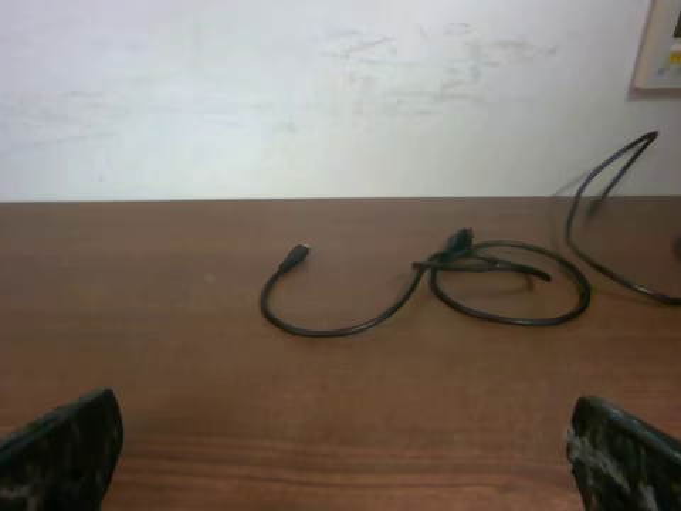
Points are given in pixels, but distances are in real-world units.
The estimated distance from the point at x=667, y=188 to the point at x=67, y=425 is 728 millimeters.
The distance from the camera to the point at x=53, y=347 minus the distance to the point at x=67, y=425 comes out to 306 millimeters.
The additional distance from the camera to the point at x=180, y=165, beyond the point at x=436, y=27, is 97 millimeters.
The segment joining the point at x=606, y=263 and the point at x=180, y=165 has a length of 532 millimeters.
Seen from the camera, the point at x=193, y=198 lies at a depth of 648 millimeters.
